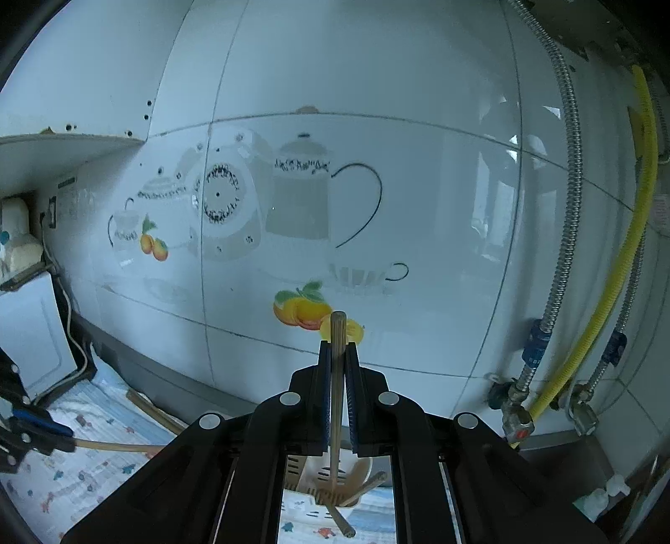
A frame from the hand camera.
Input: From the camera, how far is point (x=150, y=373)? I need it in centimeters. Format: JSON
Output: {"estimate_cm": 34.4}
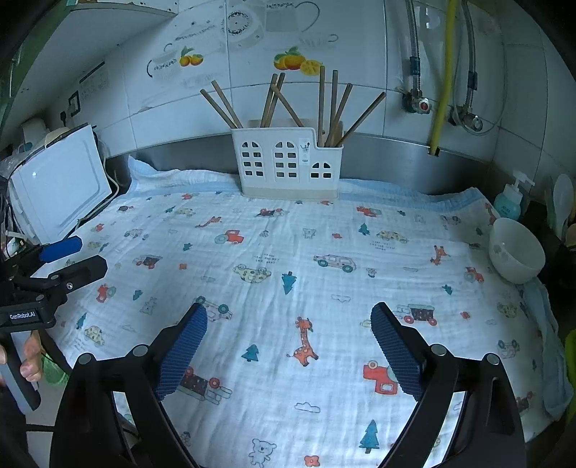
Input: From the camera, how far is point (x=288, y=267)? I need it in centimeters. Format: JSON
Output: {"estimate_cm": 28.2}
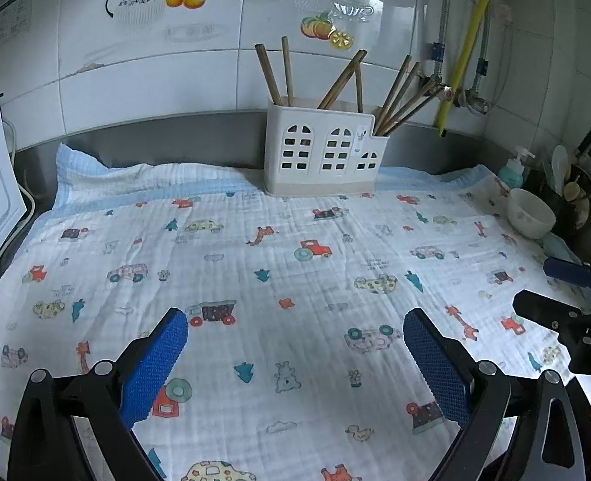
Input: From the camera, how far is point (x=190, y=252)? I need it in centimeters. Format: JSON
Output: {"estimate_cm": 29.6}
